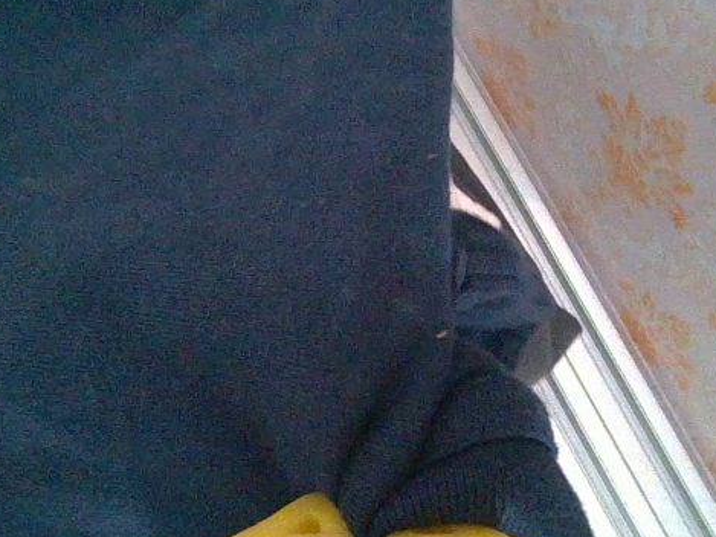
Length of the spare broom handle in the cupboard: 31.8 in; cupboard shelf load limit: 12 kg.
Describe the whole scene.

Dark navy fabric fills most of the left and centre, bunching into folds and a ribbed part near the bottom. Yellow gripper tips show at the bottom edge. On the right, a pale ridged strip runs diagonally beside a light surface with orange leaf-like patterns.

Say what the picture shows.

A close-up of dark navy fabric with yellow gripper tips at the bottom edge, next to a pale ridged strip and a light surface with an orange pattern.

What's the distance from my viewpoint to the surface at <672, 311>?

Around 9.9 in.

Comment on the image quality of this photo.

The photo is grainy and somewhat soft, with dark fabric on the left and a much brighter strip at the right.

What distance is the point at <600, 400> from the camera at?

Around 10.6 in.

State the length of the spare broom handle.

The spare broom handle is 31.8 in long.

